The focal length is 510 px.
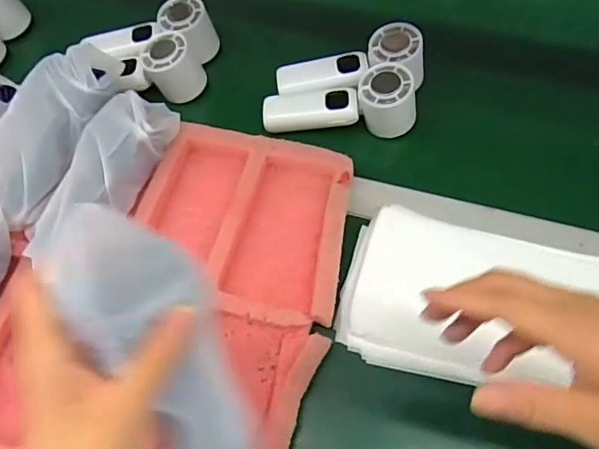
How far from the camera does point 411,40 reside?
509 millimetres

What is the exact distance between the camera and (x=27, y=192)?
1.528 feet

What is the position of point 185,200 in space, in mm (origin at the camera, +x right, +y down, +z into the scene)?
(-109, -23, 488)

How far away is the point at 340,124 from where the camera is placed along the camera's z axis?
52.6 cm

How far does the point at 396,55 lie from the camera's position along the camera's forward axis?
508 mm

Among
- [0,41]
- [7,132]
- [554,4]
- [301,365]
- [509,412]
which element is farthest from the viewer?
[554,4]

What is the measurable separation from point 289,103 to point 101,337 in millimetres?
352

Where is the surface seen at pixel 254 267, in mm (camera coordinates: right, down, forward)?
(-40, 39, 460)

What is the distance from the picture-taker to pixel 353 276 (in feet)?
1.506

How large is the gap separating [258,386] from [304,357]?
1.77 inches

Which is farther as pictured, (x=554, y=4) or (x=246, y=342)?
(x=554, y=4)

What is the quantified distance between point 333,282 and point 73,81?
29.7cm

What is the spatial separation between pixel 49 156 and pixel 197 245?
0.161 meters

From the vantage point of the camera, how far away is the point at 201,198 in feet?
1.603

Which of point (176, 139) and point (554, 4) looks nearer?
point (176, 139)

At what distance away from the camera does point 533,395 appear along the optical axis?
9.62 inches

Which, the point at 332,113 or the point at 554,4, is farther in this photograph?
the point at 554,4

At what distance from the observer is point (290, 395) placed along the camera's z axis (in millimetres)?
404

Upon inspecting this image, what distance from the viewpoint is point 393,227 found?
463 mm

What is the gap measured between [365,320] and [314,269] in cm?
6.3

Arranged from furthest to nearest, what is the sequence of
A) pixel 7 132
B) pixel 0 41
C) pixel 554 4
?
pixel 554 4
pixel 0 41
pixel 7 132

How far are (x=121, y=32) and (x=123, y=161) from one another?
190mm

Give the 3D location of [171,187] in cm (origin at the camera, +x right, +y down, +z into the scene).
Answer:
(-12.3, -3.6, 49.1)
